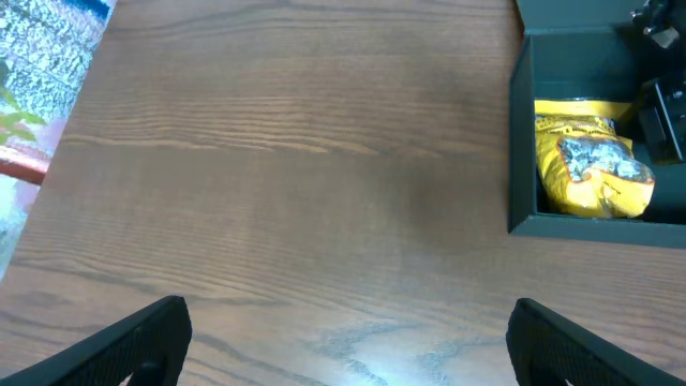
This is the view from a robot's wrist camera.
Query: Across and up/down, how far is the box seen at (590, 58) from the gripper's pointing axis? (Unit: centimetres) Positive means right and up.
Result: [23.5, 4.3]
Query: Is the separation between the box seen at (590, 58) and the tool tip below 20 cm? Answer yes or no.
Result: no
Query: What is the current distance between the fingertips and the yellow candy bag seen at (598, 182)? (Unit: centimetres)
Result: 28.3
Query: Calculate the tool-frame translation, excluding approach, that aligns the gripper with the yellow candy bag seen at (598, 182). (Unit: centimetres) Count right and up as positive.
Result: [20.7, -4.4]
